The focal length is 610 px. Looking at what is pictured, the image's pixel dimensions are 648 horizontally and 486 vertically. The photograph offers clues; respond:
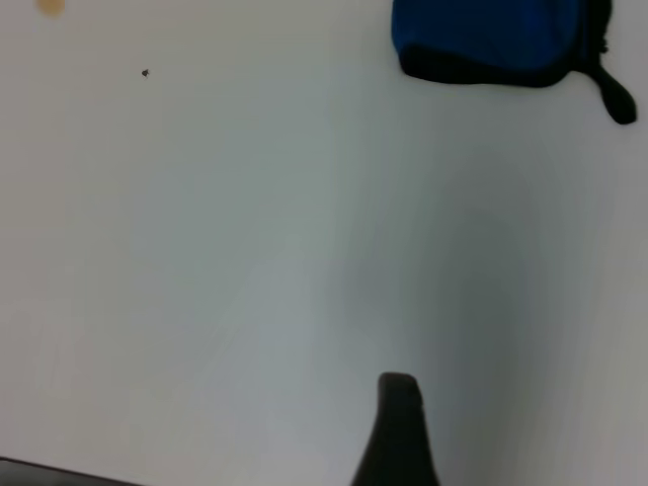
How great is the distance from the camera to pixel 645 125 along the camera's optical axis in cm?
37.8

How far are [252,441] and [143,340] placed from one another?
91 millimetres

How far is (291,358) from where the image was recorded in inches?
14.84

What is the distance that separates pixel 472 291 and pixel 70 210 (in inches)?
9.93

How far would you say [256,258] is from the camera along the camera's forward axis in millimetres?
380

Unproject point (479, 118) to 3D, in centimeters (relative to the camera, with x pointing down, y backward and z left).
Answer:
(-8.0, -38.0, -9.9)

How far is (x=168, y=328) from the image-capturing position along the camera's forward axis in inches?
14.94

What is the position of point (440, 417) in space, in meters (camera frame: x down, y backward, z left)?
(0.102, -0.373, -0.074)

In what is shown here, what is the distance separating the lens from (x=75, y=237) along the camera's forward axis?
0.383 m

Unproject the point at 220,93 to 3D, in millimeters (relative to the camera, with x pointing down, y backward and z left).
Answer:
(-96, -385, 61)

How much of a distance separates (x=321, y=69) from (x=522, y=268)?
174 mm

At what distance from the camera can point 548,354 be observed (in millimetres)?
373

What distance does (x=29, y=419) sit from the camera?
0.380 meters

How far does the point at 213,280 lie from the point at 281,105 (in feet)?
0.384

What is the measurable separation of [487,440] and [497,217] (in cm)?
13.5

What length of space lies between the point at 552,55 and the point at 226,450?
0.309 meters

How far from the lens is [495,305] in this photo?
1.231 ft

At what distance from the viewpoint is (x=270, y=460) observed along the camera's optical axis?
0.375 metres
